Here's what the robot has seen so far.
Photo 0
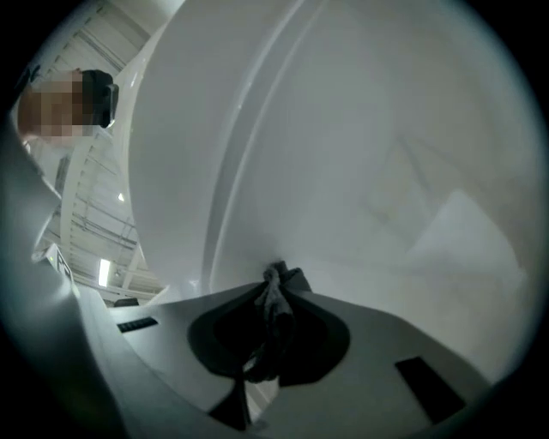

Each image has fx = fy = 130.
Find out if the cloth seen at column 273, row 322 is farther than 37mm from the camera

Yes.

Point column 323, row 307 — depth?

63mm.

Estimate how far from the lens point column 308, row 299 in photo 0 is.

73mm.

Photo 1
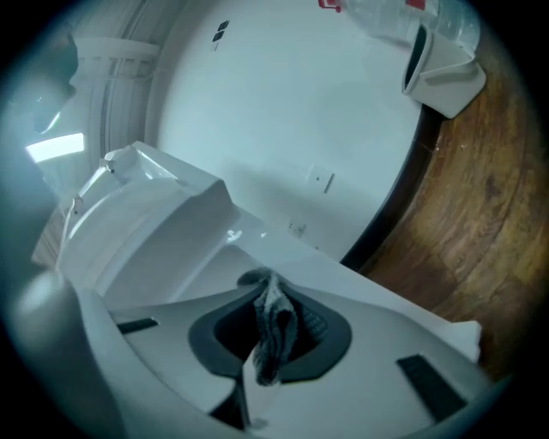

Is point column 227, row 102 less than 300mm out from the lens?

No.

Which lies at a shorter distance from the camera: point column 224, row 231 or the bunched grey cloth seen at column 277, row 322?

The bunched grey cloth seen at column 277, row 322.

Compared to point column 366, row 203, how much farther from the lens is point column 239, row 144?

216mm.

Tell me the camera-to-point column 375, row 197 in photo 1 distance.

452mm.

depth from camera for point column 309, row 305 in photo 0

69mm.

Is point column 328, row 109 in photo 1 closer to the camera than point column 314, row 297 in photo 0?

No.

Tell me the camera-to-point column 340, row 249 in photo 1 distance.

597mm.

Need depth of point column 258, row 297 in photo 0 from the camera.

86mm.

